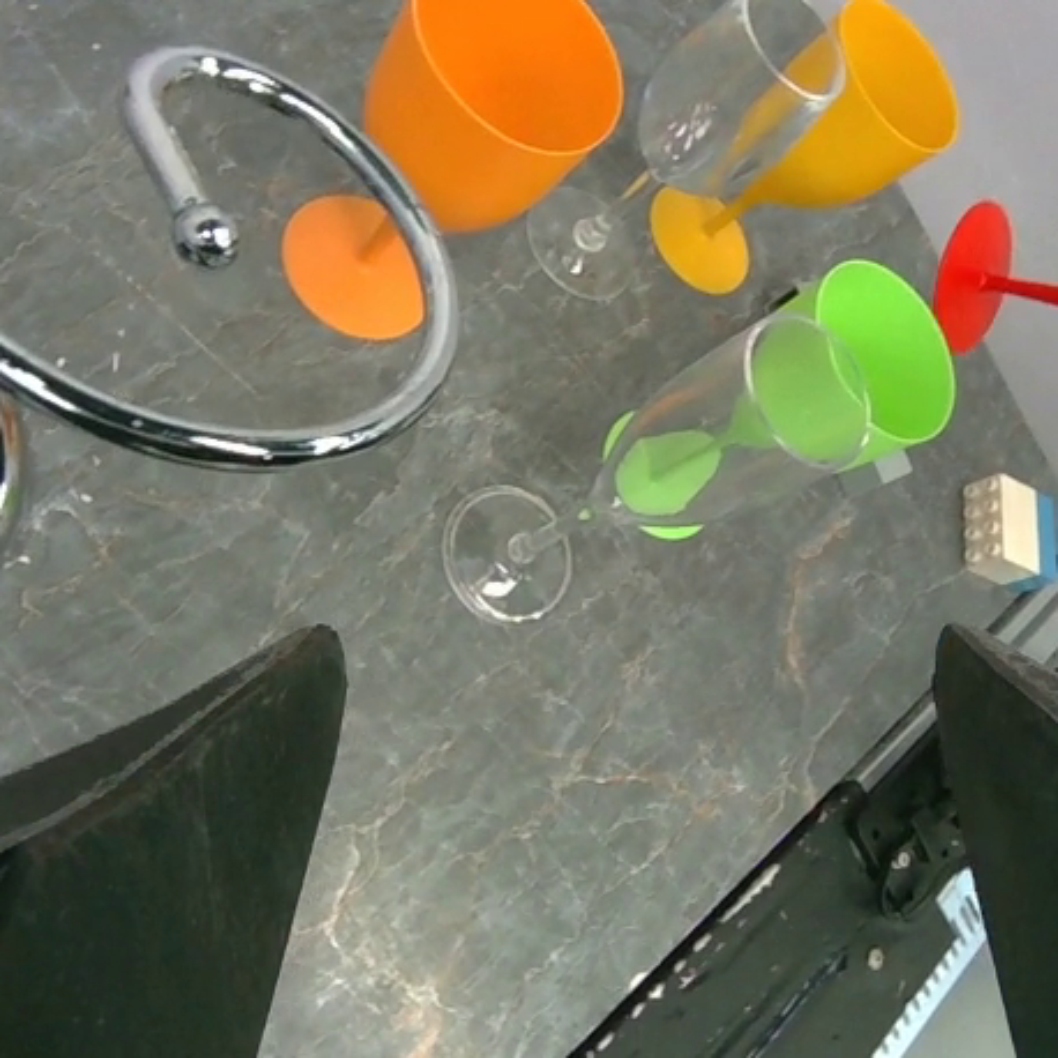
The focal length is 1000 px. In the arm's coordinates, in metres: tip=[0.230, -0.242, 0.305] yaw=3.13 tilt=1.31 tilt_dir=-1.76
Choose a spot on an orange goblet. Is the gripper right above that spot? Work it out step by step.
Orange goblet: at (495, 77)
Going straight down, the gripper lands at: (223, 814)
Error right in the picture ≈ 0.037 m
Error up in the picture ≈ 0.273 m
Picture right, in the arm's axes = (cos(yaw), sin(yaw)) = (cos(3.13), sin(3.13)) = (-1.000, 0.012)
Picture up, in the arm's axes = (-sin(yaw), cos(yaw)) = (-0.012, -1.000)
Move = error right × picture right + error up × picture up = 0.037 × (-1.000, 0.012) + 0.273 × (-0.012, -1.000) = (-0.040, -0.273) m
Goal = tip + move = (0.230, -0.242) + (-0.040, -0.273) = (0.190, -0.515) m
Length of the move = √((-0.040)² + (-0.273)²) = 0.276 m
Lined up (within 0.02 m)? 0.276 ≥ 0.02, so no
